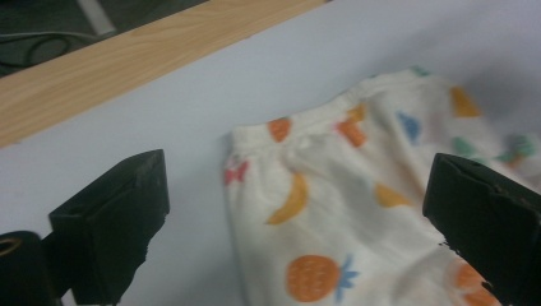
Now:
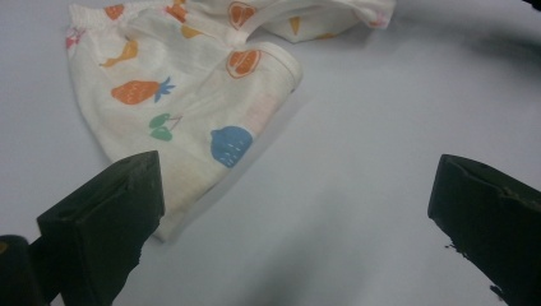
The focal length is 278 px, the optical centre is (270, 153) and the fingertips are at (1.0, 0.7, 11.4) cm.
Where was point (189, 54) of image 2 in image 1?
[379, 227]
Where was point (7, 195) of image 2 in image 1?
out of view
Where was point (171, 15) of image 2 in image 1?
[345, 140]
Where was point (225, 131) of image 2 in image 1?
out of view
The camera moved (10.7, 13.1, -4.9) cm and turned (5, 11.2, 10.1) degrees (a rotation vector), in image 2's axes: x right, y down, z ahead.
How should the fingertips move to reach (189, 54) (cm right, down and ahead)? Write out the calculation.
Match in image 1: (379, 227)
Lens distortion: small
With the camera's turn undone = (379, 227) rotated by (-5, -11.2, -10.1) degrees = (335, 233)
Disparity in y = 233 - 54 = 179 px
Pixels from centre = 233 - 153 = 80 px
Depth = (focal length × move down - pixels from centre × move ahead) / disparity = (278 × 13.1 - 80 × (-4.9)) / 179 = (3641.8 - (-392)) / 179 = 4033.8 / 179 = 22.5 cm
Right of the camera = (x - centre x) × depth / focal length = (189 - 270) × 22.5 / 278 = -6.6 cm
Down from the camera = (y - centre y) × depth / focal length = (54 - 153) × 22.5 / 278 = -8.0 cm
Offset = (right, down, depth) - fingertips = (-6.6, -8.0, 22.5) - (1.0, 0.7, 11.4) = (-7.6, -8.7, 11.1) cm
Between the fingers? no
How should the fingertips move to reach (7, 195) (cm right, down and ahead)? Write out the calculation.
Match in image 1: out of view, so can't triangulate
Estimated depth ≈ 15.0 cm
Right of the camera ≈ -14.4 cm
Down from the camera ≈ 2.3 cm
Offset = (right, down, depth) - fingertips = (-14.4, 2.3, 15.0) - (1.0, 0.7, 11.4) = (-15.4, 1.6, 3.6) cm
Between the fingers? no
